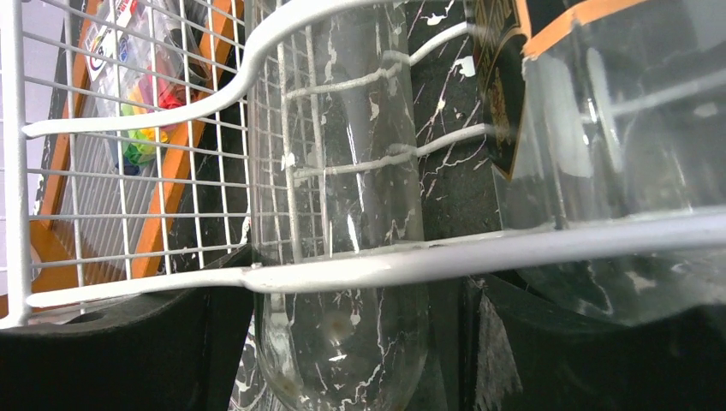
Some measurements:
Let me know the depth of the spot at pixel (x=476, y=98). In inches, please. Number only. 6.2
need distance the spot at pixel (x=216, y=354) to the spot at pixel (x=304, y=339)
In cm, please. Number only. 2.7
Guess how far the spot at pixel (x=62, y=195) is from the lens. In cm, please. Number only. 34.5
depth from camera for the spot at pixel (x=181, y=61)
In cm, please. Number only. 21.4
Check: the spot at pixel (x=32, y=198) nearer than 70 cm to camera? yes
